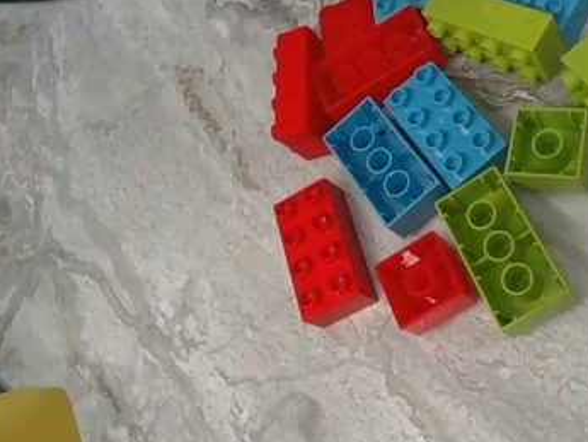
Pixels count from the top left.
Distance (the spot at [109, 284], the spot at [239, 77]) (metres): 0.144
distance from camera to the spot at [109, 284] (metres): 0.417
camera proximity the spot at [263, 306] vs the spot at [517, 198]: spot at [517, 198]
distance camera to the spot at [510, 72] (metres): 0.310
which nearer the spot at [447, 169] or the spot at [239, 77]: spot at [447, 169]
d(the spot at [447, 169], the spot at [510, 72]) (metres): 0.066
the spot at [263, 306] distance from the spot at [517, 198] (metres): 0.140
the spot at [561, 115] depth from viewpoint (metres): 0.267
